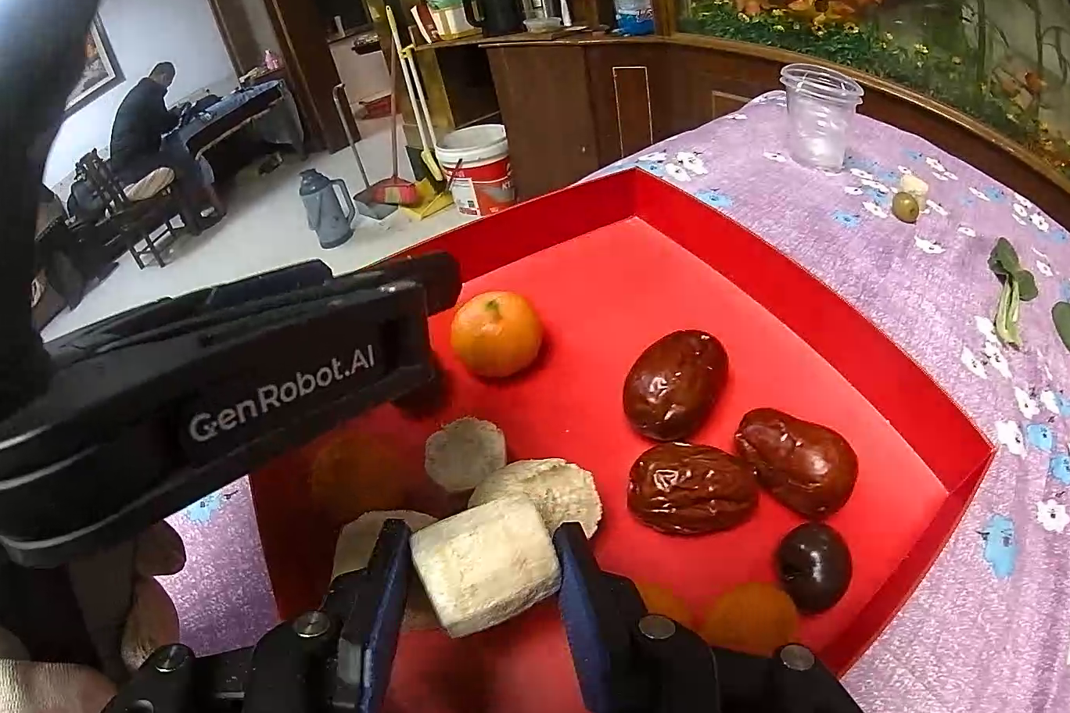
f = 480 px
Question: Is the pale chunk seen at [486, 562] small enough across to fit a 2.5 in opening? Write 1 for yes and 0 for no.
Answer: 1

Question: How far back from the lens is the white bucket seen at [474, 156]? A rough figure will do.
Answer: roughly 164 cm

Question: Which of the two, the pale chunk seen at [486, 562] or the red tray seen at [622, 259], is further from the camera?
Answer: the red tray

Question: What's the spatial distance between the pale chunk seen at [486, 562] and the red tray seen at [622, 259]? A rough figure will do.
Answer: roughly 19 cm

